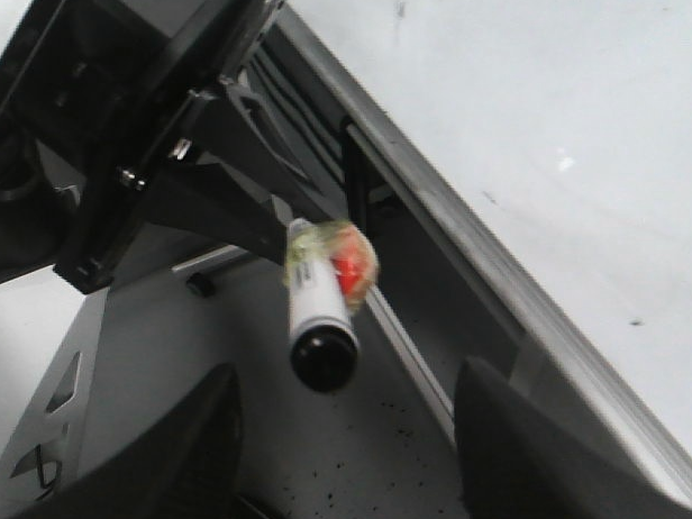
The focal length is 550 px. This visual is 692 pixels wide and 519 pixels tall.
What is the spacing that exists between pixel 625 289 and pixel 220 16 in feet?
0.657

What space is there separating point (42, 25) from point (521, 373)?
344 millimetres

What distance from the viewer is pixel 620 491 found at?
6.7 centimetres

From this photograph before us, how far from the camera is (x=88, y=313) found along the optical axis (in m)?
0.447

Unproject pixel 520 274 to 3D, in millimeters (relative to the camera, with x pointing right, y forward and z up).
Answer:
(90, 282, -8)

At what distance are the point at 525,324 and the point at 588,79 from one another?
0.124 metres

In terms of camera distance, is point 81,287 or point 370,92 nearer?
point 81,287

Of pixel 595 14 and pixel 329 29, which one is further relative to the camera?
pixel 329 29

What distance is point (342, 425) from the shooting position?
1179 mm

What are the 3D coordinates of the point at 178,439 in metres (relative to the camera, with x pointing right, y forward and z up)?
(-0.025, 0.083, -0.027)

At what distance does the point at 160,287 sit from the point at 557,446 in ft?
4.771

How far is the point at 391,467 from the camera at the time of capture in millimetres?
1111

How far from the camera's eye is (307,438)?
1167 millimetres

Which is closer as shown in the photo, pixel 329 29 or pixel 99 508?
pixel 99 508

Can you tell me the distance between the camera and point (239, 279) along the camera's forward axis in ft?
4.702

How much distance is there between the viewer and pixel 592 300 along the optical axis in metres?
0.254

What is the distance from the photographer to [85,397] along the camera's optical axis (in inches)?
19.08

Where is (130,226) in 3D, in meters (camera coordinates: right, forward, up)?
(-0.085, 0.218, 0.013)

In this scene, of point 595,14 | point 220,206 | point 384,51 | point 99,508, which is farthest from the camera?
point 384,51

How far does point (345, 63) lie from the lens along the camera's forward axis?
41.0 centimetres

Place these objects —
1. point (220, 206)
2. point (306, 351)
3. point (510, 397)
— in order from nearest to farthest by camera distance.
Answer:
point (510, 397) → point (306, 351) → point (220, 206)

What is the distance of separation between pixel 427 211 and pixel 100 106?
0.196 m

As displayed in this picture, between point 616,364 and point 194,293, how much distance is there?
50.23 inches
